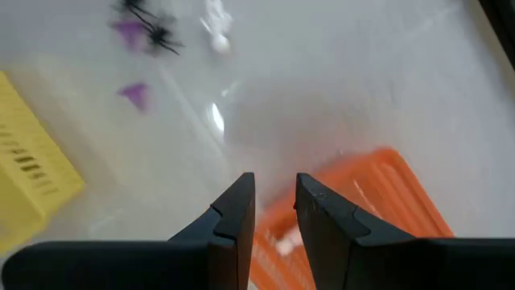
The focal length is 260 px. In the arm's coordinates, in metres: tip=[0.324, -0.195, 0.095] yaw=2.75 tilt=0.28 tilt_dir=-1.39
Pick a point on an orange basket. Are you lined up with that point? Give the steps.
Orange basket: at (372, 178)
Going straight down, the gripper lands at: (289, 152)
Error right in the picture ≈ 0.063 m
Error up in the picture ≈ -0.018 m
Picture right, in the arm's axes = (cos(yaw), sin(yaw)) = (cos(2.75), sin(2.75)) = (-0.924, 0.382)
Picture up, in the arm's axes = (-sin(yaw), cos(yaw)) = (-0.382, -0.924)
Move = error right × picture right + error up × picture up = 0.063 × (-0.924, 0.382) + (-0.018) × (-0.382, -0.924) = (-0.051, 0.041) m
New position = tip + move = (0.324, -0.195) + (-0.051, 0.041) = (0.273, -0.154) m
Distance to move = √((-0.051)² + 0.041²) = 0.065 m
Lined up (within 0.02 m)? 0.065 ≥ 0.02, so no
